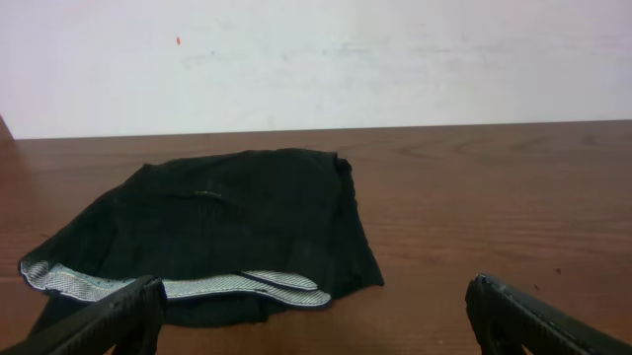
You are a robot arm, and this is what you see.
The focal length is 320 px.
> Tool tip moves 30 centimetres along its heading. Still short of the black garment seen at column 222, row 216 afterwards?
nope
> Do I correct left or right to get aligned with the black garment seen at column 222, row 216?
left
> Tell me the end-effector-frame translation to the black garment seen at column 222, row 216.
left 8.9 centimetres, down 9.1 centimetres, forward 18.2 centimetres
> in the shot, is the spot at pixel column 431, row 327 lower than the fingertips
yep
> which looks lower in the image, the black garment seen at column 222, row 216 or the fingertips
the fingertips
